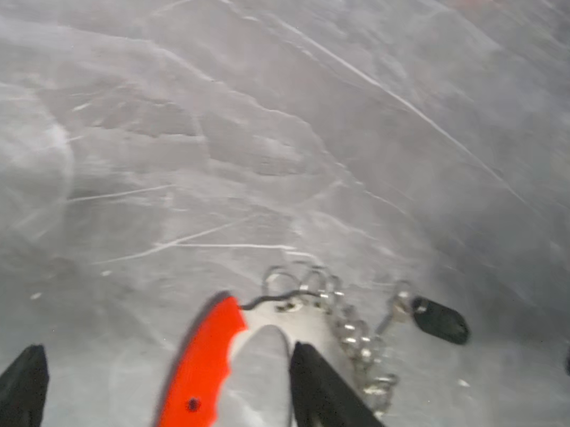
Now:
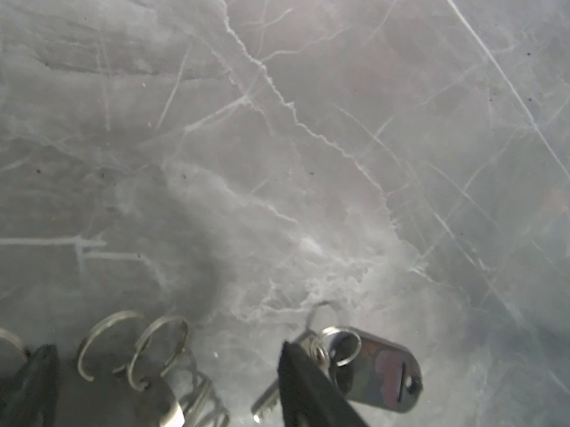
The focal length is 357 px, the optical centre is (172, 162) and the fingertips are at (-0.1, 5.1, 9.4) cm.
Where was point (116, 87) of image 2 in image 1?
[284, 180]
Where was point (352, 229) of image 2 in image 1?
[406, 243]
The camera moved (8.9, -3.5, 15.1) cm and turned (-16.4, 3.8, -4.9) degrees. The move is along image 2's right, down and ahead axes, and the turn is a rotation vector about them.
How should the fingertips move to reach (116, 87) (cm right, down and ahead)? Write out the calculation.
Same point in image 1: (284, 180)
Lens distortion: small
Corrected for the turn = (284, 180) rotated by (16.4, -3.8, 4.9) degrees = (263, 86)
Shift in x = 263 - 116 = 147 px
Pixels from centre = 263 - 172 = 91 px
Depth = (focal length · move right - pixels from centre · move ahead) / shift = (357 · 8.9 - 91 · 15.1) / 147 = (3177.3 - 1374.1) / 147 = 1803.2 / 147 = 12.3 cm
Right of the camera ≈ -1.9 cm
Down from the camera ≈ -2.4 cm
From the fingertips = (right, down, depth) - fingertips = (-1.9, -2.4, 12.3) - (-0.1, 5.1, 9.4) = (-1.8, -7.5, 2.9) cm
Between the fingers? no
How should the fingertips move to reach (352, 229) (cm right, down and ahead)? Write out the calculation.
Same point in image 1: (406, 243)
Lens distortion: small, but non-square pixels can throw off triangulation
Estimated depth ≈ 14.7 cm
Right of the camera ≈ 7.5 cm
Down from the camera ≈ 2.6 cm
From the fingertips = (right, down, depth) - fingertips = (7.5, 2.6, 14.7) - (-0.1, 5.1, 9.4) = (7.6, -2.5, 5.3) cm
Between the fingers? no
